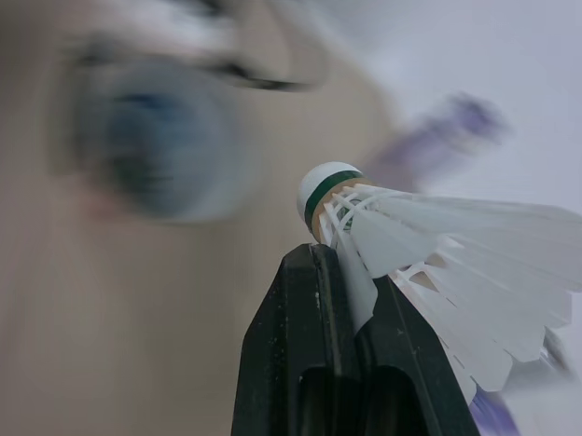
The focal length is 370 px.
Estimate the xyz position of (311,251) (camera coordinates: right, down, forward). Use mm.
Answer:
(4, 7, 79)

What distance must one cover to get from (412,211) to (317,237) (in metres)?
0.029

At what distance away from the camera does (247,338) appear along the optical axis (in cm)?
6.4

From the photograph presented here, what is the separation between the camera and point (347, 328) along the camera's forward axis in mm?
63

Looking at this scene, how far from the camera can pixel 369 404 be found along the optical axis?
60 millimetres

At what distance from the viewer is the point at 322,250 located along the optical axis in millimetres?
79

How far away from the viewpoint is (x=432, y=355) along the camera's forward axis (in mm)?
60

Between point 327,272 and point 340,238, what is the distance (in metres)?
0.016

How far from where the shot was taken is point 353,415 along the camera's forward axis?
0.197ft

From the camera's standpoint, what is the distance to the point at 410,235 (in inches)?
3.04

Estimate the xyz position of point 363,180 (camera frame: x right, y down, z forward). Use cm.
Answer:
(2.2, -1.1, 11.1)

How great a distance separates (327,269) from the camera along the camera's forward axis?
7.3cm

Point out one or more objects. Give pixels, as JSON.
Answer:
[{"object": "shuttlecock", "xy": [413, 238]}]
